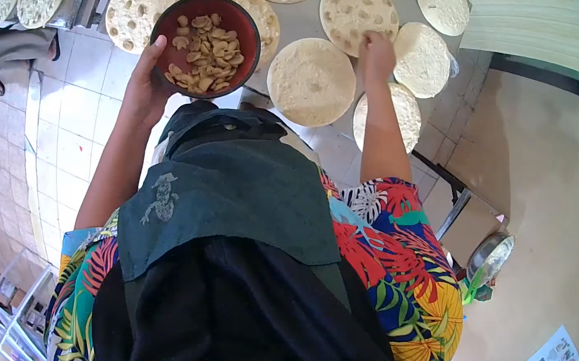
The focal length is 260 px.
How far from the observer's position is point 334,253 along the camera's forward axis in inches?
7.68

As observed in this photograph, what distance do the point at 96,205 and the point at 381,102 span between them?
48.5cm

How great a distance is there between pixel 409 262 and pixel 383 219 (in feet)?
0.35

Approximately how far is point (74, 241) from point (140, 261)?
6.98 inches

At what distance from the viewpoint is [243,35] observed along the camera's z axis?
0.32 meters

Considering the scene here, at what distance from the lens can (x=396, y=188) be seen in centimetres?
32.5

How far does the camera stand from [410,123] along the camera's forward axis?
59.6 cm

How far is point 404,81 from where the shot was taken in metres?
0.56

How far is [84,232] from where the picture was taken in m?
0.25

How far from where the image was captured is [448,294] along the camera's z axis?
16.6 centimetres

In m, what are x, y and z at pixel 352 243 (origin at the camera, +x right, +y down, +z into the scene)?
(0.054, 0.053, 0.208)

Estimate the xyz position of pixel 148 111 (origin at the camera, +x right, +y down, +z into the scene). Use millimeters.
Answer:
(-179, -88, 281)

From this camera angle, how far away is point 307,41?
496 mm

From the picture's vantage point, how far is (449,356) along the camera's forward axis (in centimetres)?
13.7

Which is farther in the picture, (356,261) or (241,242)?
(356,261)

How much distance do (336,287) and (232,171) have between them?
0.14 m

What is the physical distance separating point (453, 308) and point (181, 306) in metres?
0.20

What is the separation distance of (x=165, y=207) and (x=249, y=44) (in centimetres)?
24.9

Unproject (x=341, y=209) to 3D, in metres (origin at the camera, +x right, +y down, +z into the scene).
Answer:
(0.052, 0.030, 0.251)
